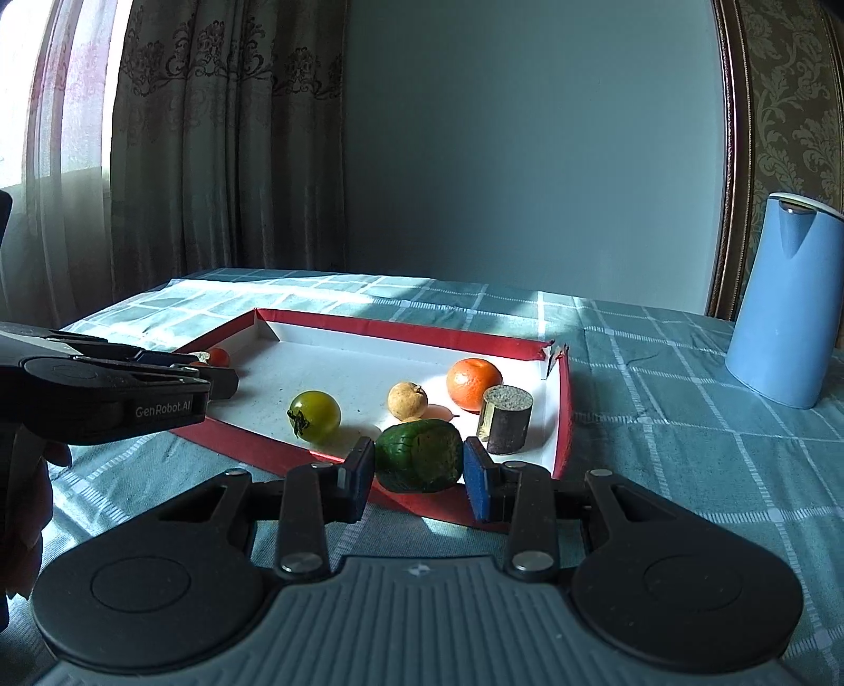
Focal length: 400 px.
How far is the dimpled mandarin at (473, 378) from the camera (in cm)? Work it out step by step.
Real size ≈ 4.1 cm
Opposite edges: (455, 403), (487, 361)
Apparent size = sqrt((487 - 455)^2 + (403 - 361)^2) = 53 px
Distance from the camera = focal length * real size / apparent size = 400 * 4.1 / 53 = 30.9 cm
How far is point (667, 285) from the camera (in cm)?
91.1
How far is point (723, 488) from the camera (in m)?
0.199
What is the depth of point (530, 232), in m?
1.083
